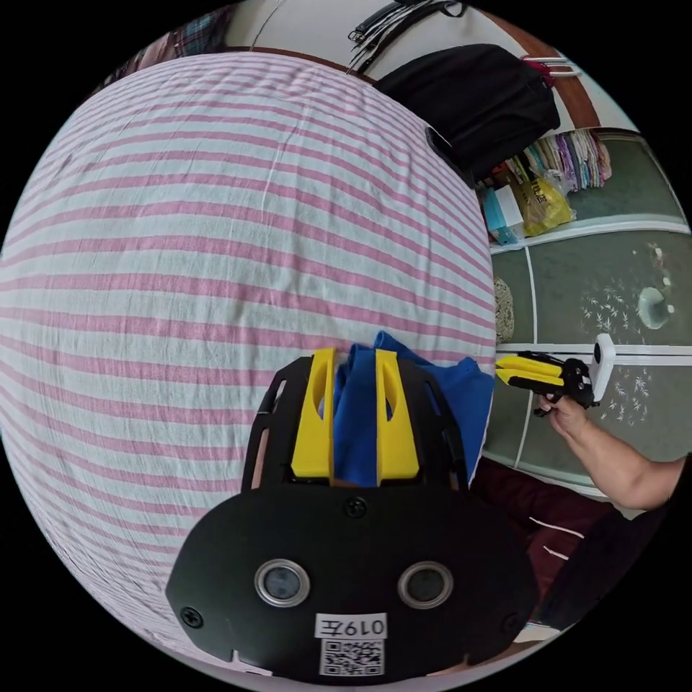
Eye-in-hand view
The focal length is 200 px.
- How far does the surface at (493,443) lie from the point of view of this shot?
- Seen from the camera, the surface at (493,443) lies at a depth of 157.8 cm.
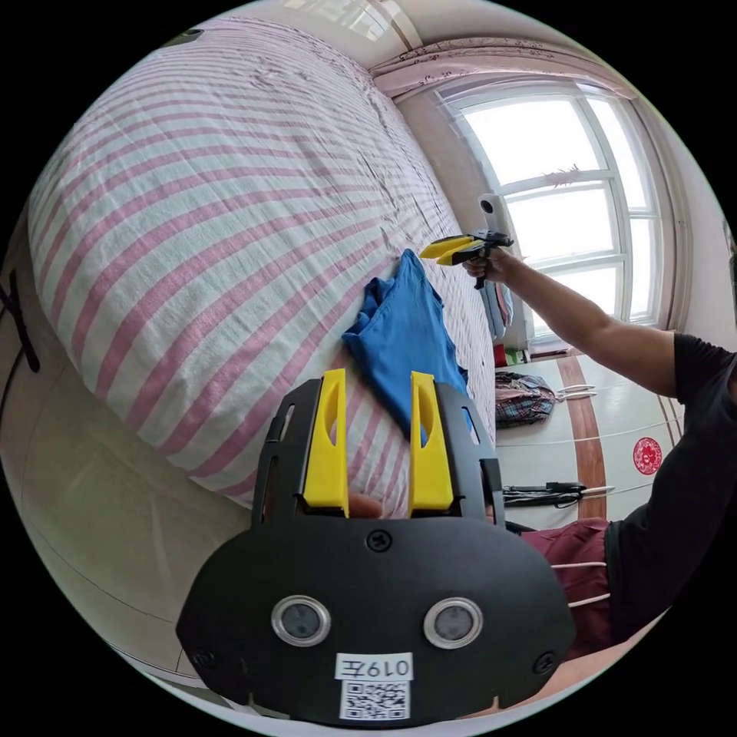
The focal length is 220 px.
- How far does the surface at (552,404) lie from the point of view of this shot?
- Seen from the camera, the surface at (552,404) lies at a depth of 166.2 cm.
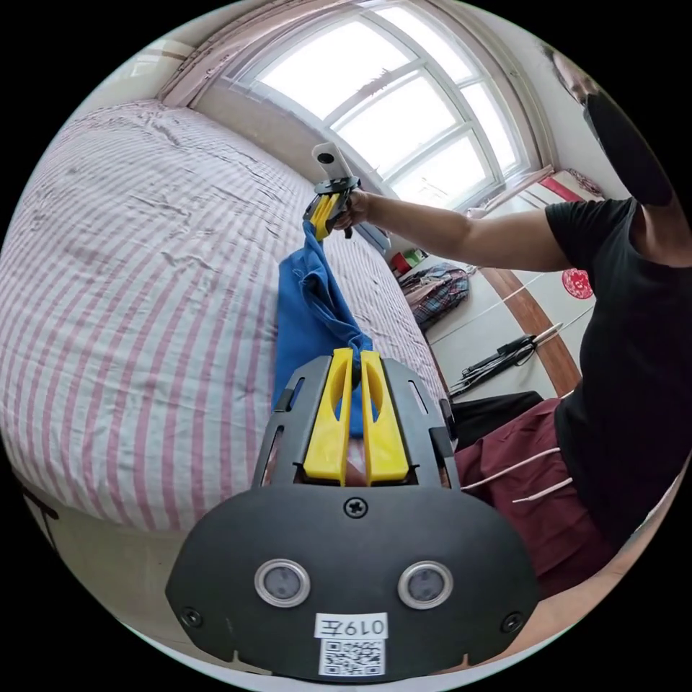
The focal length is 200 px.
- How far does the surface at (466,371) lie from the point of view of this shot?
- Seen from the camera, the surface at (466,371) lies at a depth of 163.4 cm.
